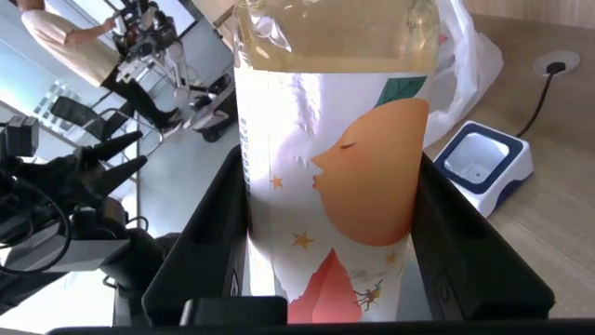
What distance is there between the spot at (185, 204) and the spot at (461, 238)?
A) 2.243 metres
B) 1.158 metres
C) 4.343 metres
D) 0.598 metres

A) 2.243 metres

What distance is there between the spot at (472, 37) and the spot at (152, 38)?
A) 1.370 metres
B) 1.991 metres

B) 1.991 metres

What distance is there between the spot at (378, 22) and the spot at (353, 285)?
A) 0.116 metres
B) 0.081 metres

B) 0.081 metres

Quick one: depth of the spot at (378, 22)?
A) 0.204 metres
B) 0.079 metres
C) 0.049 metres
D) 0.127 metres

B) 0.079 metres

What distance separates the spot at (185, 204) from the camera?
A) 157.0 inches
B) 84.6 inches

B) 84.6 inches

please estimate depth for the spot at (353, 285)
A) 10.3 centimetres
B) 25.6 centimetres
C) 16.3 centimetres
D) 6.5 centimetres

A) 10.3 centimetres

